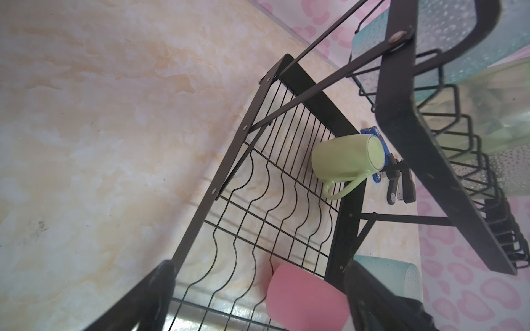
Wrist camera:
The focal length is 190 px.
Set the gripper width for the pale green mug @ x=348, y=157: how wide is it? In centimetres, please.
Approximately 8.3 cm.
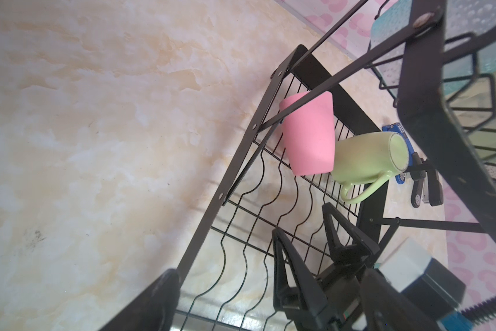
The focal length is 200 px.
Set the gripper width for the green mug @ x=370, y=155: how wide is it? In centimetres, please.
Approximately 8.3 cm.
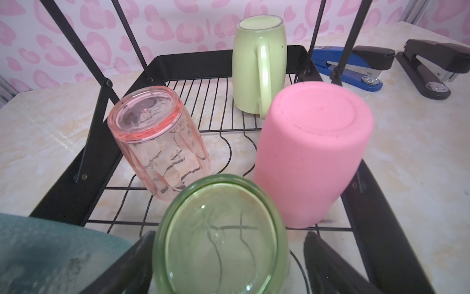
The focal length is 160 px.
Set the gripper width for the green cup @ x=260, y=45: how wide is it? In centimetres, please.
Approximately 7.4 cm.
